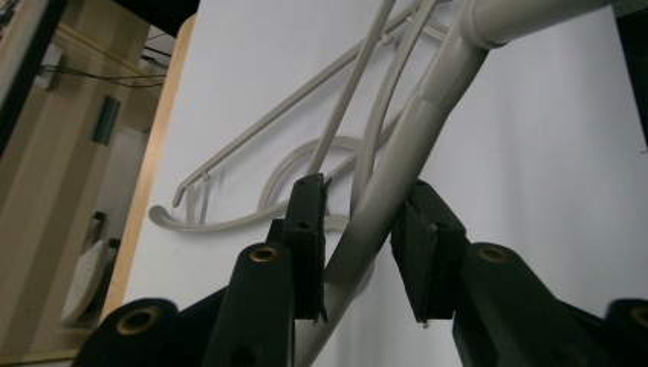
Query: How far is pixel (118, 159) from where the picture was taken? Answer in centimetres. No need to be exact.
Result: approximately 202 centimetres
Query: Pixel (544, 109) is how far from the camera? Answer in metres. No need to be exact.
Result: approximately 0.20 metres
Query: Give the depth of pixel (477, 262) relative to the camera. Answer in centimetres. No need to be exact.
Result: approximately 7 centimetres
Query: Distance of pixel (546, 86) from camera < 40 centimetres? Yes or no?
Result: yes
